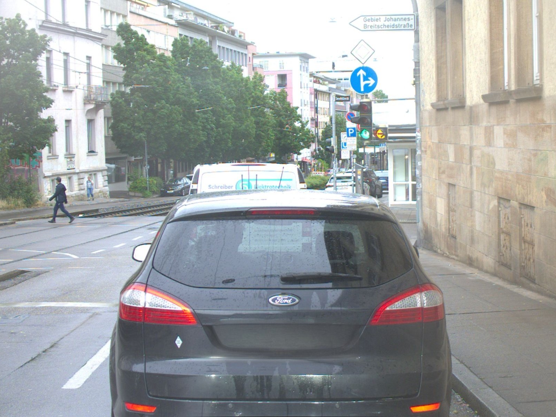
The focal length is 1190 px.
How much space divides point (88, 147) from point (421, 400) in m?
74.3

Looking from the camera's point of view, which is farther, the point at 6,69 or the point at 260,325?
the point at 6,69

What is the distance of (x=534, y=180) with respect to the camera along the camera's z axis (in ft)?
49.0

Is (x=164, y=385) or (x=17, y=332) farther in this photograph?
(x=17, y=332)

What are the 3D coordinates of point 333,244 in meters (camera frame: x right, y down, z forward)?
(0.26, 0.17, 5.64)

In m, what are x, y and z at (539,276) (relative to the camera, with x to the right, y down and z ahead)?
(3.31, 0.85, 15.10)

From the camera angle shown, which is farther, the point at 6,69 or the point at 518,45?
the point at 6,69

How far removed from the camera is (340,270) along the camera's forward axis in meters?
5.59

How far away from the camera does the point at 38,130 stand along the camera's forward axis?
64.8m

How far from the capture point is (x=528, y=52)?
1512 centimetres

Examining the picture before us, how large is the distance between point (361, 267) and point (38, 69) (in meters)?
59.5

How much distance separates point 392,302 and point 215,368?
88 centimetres

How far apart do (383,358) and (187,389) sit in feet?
3.04

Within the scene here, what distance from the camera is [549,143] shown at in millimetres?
14038

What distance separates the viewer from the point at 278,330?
5527mm

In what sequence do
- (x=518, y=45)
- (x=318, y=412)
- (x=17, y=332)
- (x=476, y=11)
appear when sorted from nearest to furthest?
(x=318, y=412) → (x=17, y=332) → (x=518, y=45) → (x=476, y=11)

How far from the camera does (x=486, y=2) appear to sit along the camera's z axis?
18.0m

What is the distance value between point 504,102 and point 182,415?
11525mm

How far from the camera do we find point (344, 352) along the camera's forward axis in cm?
555

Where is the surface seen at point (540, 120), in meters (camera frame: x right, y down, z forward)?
(3.21, -1.07, 14.54)

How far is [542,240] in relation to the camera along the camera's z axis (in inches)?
582

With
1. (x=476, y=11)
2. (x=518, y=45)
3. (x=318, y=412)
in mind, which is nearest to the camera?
(x=318, y=412)

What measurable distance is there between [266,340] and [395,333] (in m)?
0.63
